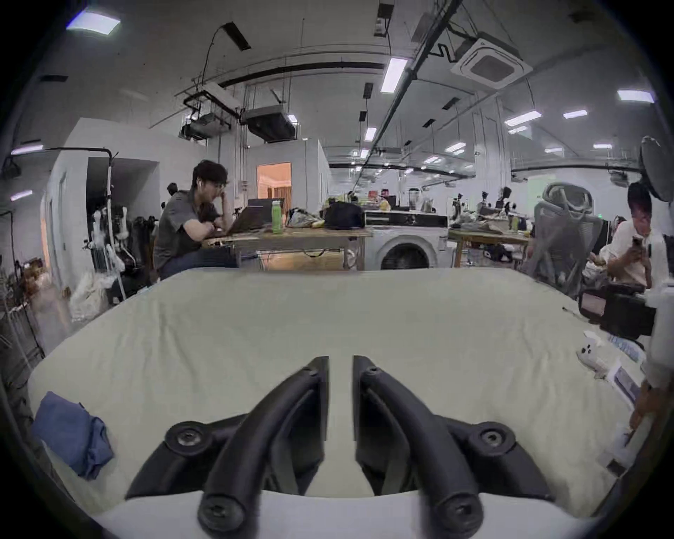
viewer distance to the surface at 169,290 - 0.65m
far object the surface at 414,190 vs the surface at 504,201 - the surface at 504,201
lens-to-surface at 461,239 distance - 1.21m
